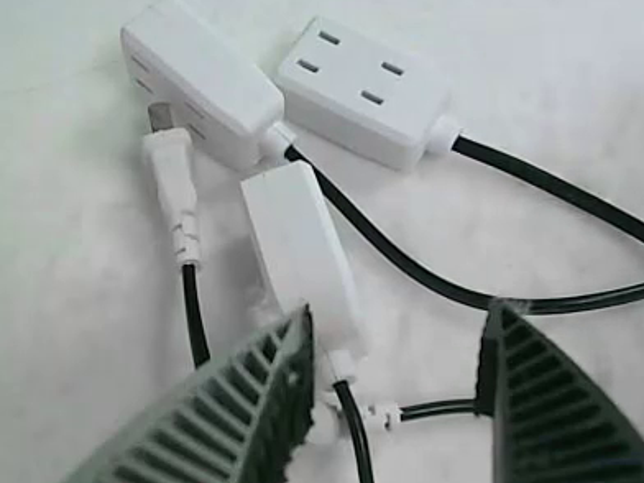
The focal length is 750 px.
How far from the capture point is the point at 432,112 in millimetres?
188

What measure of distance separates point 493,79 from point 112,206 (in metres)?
0.11

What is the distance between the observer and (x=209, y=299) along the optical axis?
189mm

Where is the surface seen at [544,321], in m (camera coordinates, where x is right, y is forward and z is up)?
(0.054, 0.182, -0.019)

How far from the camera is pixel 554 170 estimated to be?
0.20 metres

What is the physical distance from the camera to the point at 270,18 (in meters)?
0.22

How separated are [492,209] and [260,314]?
65mm

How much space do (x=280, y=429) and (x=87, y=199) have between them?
11.8 centimetres

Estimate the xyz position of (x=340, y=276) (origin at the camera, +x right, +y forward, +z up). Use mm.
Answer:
(4, 159, -7)

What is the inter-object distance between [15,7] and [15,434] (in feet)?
0.41

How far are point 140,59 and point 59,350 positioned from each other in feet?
0.25

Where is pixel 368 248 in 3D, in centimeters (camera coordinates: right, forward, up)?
(1.2, 18.9, -0.2)

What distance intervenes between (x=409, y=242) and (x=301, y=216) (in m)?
0.04

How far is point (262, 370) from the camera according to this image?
0.11 m

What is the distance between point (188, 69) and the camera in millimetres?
188

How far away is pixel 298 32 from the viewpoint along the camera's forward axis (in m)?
0.22

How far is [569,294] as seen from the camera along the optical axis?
0.18 m

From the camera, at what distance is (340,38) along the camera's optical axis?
0.641 feet
